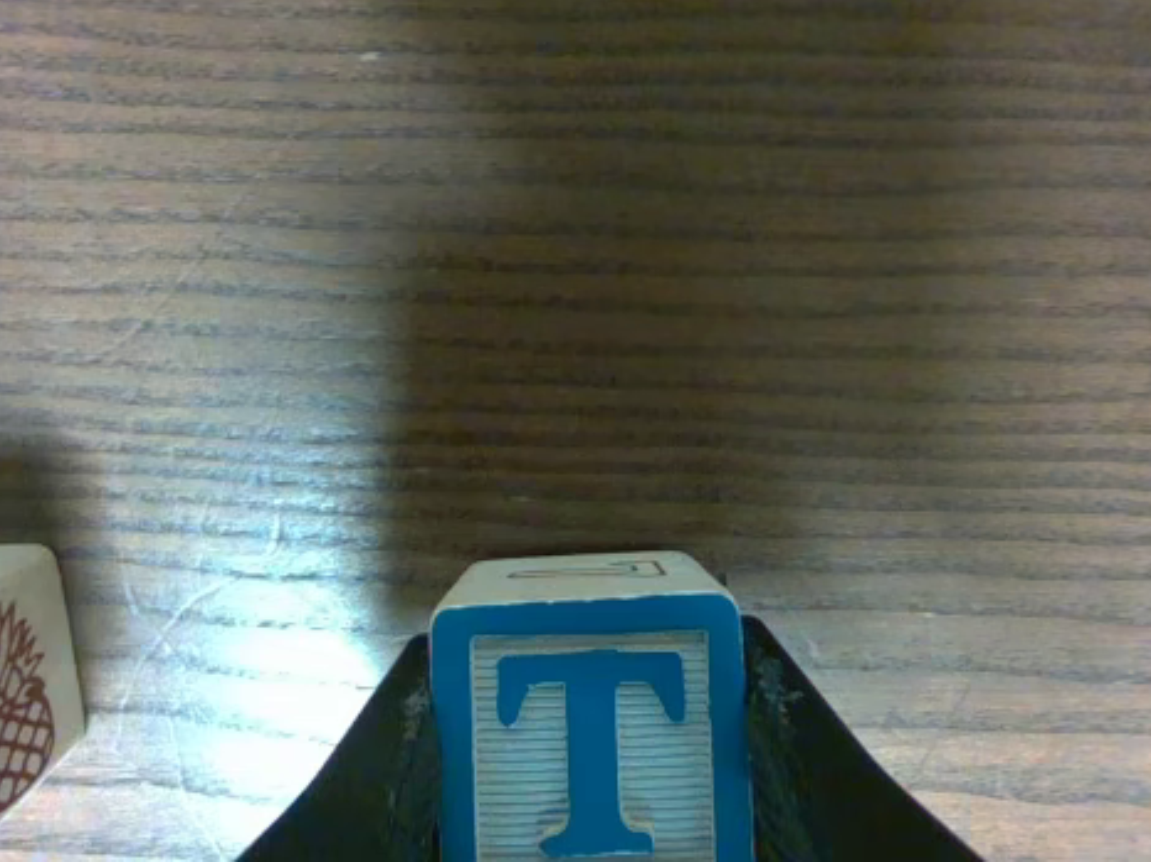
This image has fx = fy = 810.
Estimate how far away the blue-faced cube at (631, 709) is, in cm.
7.7
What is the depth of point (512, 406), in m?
0.105
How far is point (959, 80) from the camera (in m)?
0.098
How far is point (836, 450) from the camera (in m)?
0.107
